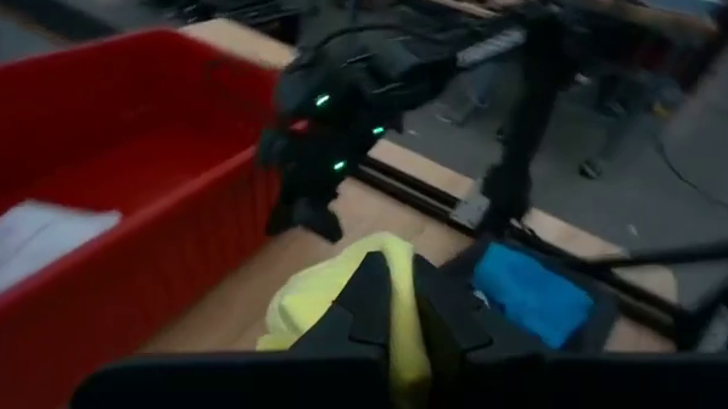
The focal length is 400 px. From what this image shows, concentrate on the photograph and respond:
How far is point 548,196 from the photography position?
2.290 metres

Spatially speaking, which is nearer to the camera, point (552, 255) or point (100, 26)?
point (552, 255)

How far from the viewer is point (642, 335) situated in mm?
673

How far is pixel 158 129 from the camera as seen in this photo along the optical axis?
796 millimetres

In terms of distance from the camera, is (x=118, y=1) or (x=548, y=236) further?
(x=118, y=1)

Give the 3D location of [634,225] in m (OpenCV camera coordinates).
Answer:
(1.533, 0.121, 2.187)

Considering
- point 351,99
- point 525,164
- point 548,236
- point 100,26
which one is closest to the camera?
point 351,99

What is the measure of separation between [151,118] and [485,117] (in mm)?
2666

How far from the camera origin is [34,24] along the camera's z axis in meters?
2.627

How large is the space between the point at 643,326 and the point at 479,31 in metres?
0.601

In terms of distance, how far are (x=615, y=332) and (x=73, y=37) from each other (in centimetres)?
329.0

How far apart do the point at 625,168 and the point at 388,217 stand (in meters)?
2.533

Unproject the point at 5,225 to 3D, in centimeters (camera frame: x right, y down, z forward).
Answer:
(-45.4, 2.7, 50.0)

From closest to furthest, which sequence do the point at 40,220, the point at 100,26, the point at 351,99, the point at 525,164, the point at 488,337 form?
1. the point at 488,337
2. the point at 351,99
3. the point at 40,220
4. the point at 525,164
5. the point at 100,26

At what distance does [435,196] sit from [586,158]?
7.503ft

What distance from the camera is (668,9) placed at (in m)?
1.940

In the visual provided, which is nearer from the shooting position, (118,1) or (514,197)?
(514,197)

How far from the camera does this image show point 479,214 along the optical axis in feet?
2.699

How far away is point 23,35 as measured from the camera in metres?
2.485

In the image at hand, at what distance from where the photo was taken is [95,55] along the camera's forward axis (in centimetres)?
64.4

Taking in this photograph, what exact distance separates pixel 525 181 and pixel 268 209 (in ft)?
1.418

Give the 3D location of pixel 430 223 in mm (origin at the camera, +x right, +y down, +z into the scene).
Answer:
(138, 39, 820)

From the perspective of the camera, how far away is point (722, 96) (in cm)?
346.3
